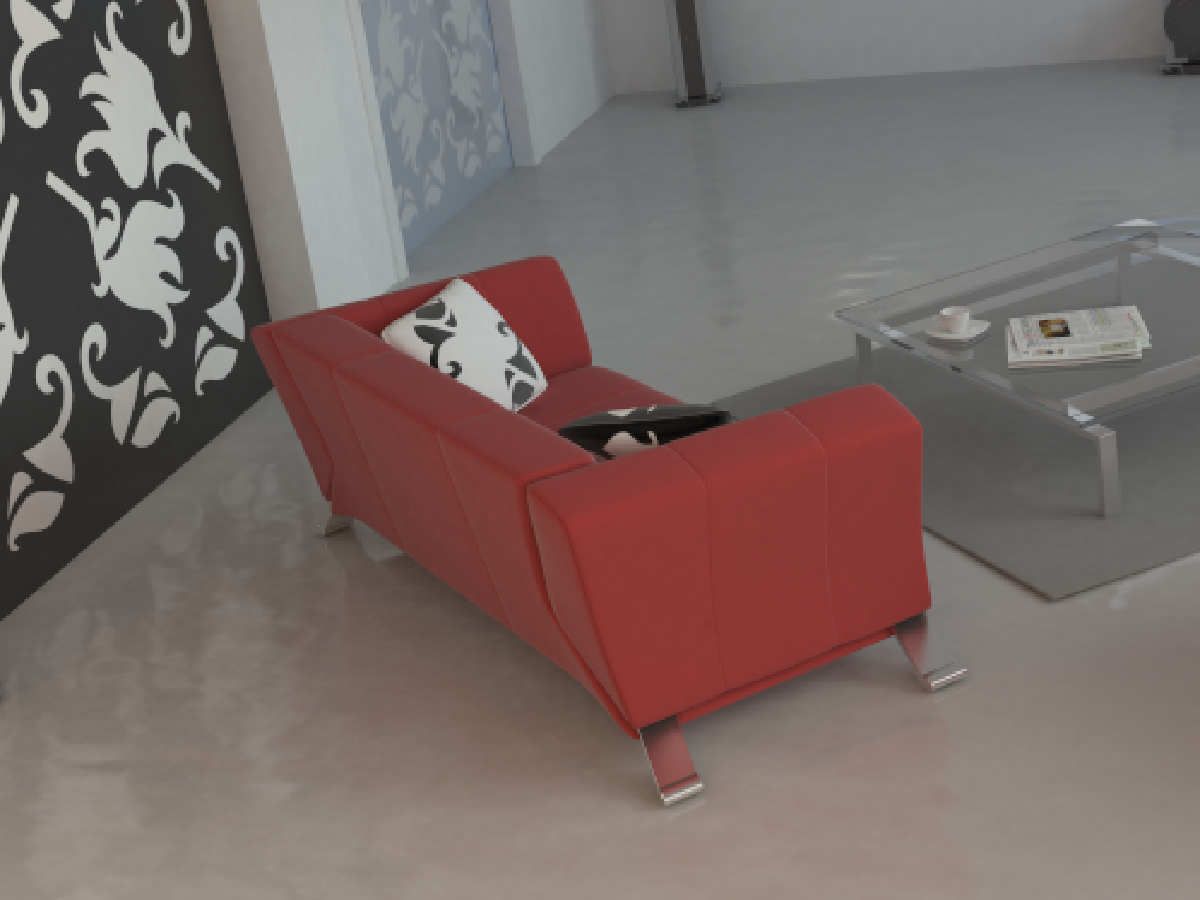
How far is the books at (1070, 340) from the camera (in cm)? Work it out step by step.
Opposite edges: (1007, 343), (1149, 330)
Real span ~ 38.9 cm
Span in pixels = sqrt((1149 - 1007)**2 + (343 - 330)**2) = 143 px
Focal length ~ 2130 px
Distance from the camera = focal length * real span / span in pixels = 2130 * 38.9 / 143 = 579.4 cm
